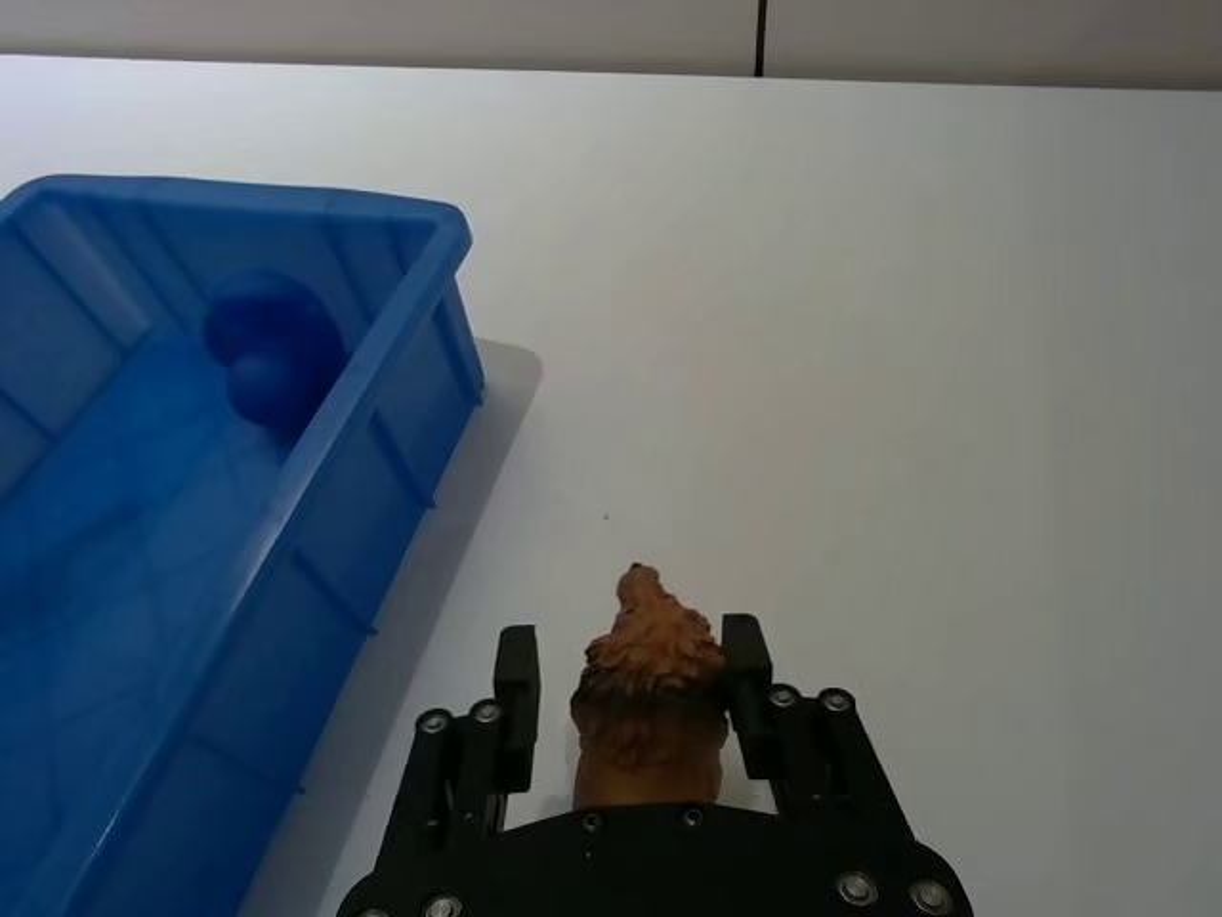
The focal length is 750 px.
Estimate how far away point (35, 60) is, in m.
0.509
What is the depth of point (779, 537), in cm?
23.7
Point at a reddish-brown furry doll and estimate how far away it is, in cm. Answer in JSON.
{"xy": [650, 690], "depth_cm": 15.7}
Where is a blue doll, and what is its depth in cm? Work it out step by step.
Location: (268, 344)
Endpoints: (232, 398), (313, 292)
Apparent size = √((313 - 232)² + (398 - 292)²) = 133 px
Physical size ≈ 4.6 cm
Distance from the camera = focal length × physical size / apparent size = 750 × 4.6 / 133 = 25.9 cm
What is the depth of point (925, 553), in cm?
22.9
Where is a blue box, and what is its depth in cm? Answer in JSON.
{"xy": [436, 226], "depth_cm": 23.6}
